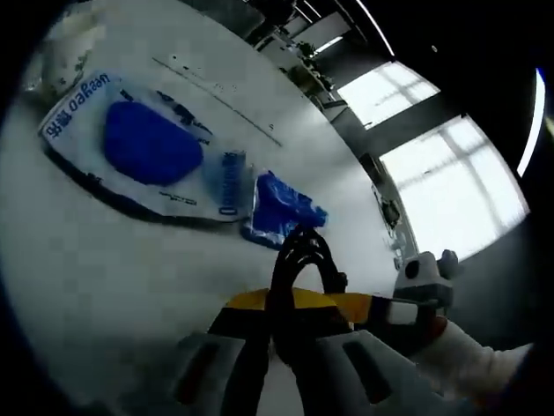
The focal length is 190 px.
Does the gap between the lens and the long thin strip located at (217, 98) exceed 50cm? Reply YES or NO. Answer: NO
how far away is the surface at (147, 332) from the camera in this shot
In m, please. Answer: 0.080m, roughly.
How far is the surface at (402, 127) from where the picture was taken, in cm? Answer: The depth is 218.0cm.
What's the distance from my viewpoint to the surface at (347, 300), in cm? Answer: It's roughly 13.5cm from the lens.
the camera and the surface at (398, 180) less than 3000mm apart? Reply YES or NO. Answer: YES
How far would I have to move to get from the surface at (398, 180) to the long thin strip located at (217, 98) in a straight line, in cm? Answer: About 253.1cm, straight-line.
